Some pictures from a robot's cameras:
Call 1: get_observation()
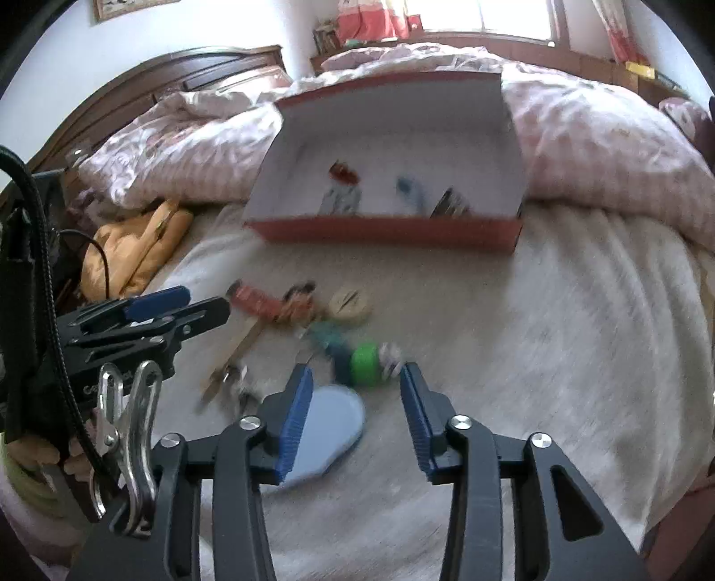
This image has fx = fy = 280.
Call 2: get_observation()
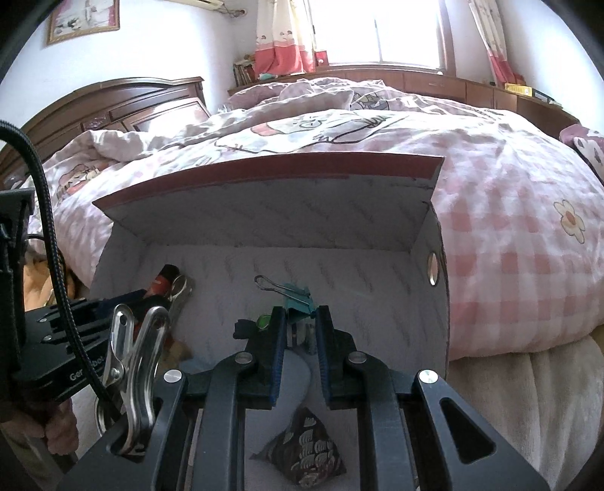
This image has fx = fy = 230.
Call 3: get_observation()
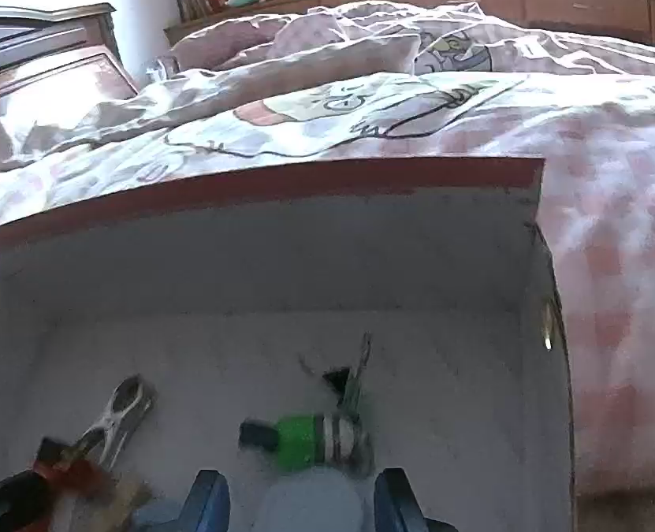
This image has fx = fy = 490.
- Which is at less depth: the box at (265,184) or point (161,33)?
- The box at (265,184)
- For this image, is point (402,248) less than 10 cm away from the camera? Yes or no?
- No
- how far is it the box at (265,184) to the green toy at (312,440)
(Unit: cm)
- 9.4 cm
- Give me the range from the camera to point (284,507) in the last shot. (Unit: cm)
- 16.3 cm
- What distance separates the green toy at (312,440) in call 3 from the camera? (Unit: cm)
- 16.9 cm
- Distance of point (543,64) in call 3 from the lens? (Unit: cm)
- 76.7 cm
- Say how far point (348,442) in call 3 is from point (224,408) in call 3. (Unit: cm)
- 6.6 cm
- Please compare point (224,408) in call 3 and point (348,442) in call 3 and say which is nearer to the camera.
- Point (348,442) in call 3
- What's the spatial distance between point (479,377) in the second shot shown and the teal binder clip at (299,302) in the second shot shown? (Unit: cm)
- 15.5 cm
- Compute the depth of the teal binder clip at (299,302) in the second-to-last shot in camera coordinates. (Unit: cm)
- 12.6 cm
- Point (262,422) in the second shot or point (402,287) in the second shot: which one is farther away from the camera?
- Point (402,287) in the second shot
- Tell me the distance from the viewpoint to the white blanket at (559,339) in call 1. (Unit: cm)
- 15.3 cm
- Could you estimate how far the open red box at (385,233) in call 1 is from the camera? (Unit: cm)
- 23.7 cm
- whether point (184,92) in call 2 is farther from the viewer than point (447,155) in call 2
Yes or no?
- Yes
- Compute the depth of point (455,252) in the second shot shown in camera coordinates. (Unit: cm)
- 13.9 cm
